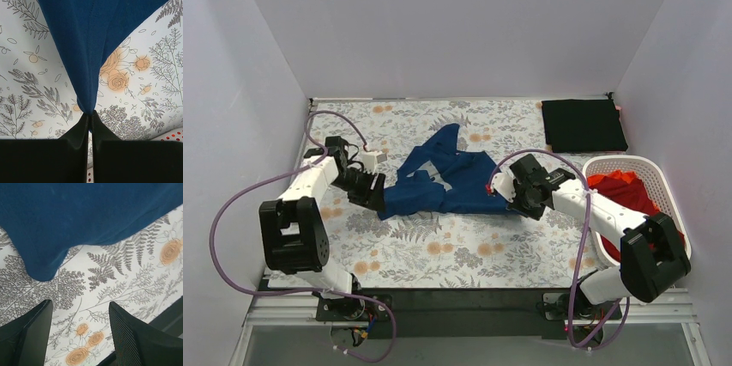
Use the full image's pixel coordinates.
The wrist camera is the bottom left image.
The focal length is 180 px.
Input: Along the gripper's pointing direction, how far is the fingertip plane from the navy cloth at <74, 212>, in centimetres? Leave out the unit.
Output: 7.8
